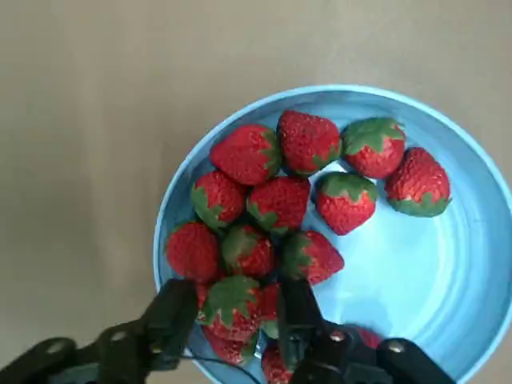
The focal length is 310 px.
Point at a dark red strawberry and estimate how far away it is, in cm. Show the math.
Position in the image: (418, 187)
Endpoints: (397, 170), (446, 205)
Size in the image = √((446 − 397)² + (205 − 170)²) = 60 px
Real size ≈ 2.9 cm
Depth = focal length × real size ÷ size in the image = 310 × 2.9 ÷ 60 = 15.0 cm
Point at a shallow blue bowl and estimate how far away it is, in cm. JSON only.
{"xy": [424, 280], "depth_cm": 18.4}
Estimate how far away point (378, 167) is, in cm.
15.1
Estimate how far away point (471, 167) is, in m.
0.155
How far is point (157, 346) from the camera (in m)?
0.102
